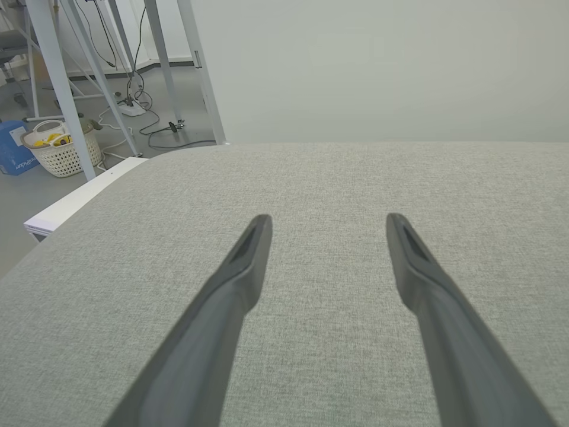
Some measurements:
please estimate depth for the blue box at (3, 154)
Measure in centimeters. 126.9
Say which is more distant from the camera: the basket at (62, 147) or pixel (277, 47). basket at (62, 147)
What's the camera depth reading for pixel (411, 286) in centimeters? 7.8
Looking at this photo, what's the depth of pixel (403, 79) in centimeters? 54.0
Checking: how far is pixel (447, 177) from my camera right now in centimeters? 29.8
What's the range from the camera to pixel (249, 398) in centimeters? 16.9
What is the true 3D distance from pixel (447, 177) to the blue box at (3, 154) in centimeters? 167.5
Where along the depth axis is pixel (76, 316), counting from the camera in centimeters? 23.2
